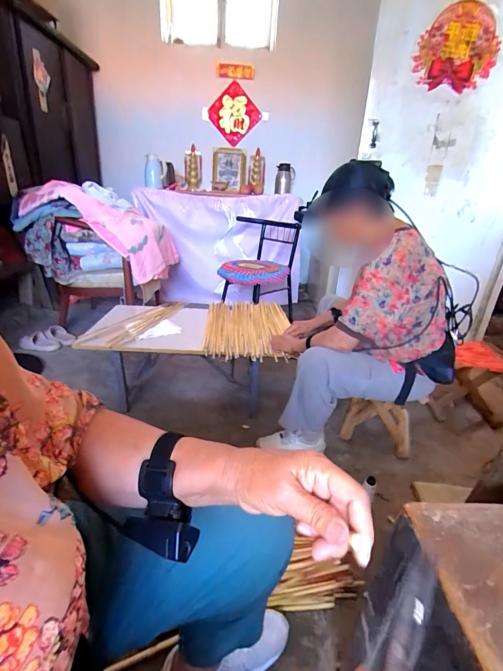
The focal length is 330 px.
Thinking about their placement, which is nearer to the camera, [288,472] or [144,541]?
[288,472]

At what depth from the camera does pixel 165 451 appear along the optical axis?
321 mm

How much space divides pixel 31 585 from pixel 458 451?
1.456 m

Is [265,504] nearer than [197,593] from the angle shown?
Yes

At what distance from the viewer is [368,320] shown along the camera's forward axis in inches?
35.80

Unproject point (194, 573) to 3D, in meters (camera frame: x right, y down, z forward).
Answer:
(-0.066, 0.274, 0.379)

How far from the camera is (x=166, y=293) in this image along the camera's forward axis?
2745mm

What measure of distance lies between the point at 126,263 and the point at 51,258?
42.1 cm

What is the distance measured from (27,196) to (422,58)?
6.516 ft

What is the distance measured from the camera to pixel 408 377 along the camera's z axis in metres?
1.001

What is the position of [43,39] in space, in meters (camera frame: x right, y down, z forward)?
(-1.261, -1.793, 1.987)

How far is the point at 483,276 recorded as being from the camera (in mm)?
1687

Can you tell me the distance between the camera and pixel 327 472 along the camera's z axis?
0.260 metres

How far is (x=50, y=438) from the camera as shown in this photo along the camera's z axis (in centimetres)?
29.1

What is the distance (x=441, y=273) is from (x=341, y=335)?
327 mm

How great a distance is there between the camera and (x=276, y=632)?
654 millimetres

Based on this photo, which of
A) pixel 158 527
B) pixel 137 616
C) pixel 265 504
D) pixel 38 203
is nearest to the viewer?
pixel 265 504

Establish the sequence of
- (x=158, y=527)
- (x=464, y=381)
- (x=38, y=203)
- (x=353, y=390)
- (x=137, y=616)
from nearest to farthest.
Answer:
(x=158, y=527)
(x=137, y=616)
(x=353, y=390)
(x=464, y=381)
(x=38, y=203)

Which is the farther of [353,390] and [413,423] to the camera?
[413,423]

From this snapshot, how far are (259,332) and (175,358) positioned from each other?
1.824ft

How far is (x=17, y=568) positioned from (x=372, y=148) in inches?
71.22

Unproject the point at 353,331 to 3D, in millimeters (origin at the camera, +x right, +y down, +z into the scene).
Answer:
(282, -13, 912)

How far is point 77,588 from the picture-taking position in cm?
22.7
